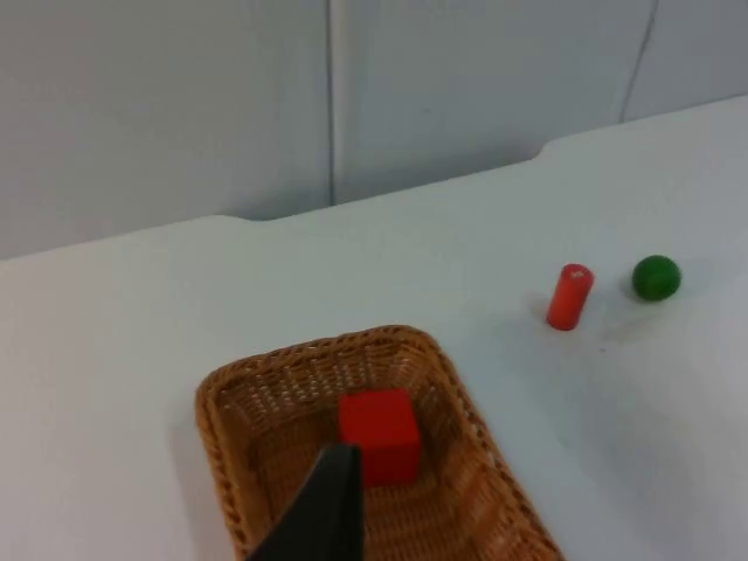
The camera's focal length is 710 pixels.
Is the red cube near 380,435 too wide to fit between the fingers when they open to 2 centimeters? Return a boolean. Answer: True
is the red cylinder left or right of the red cube near 380,435 in this picture? Answer: Right
Which horizontal direction does the red cube near 380,435 take toward the green ball in this image, right or left? Answer: Right
The green ball is fixed in place; which horizontal direction should the brown wicker basket near 316,351 be shifted to reach it? Answer: Right
With the red cylinder as the fixed target, is the red cube near 380,435 moved down or up in the image? Answer: Up
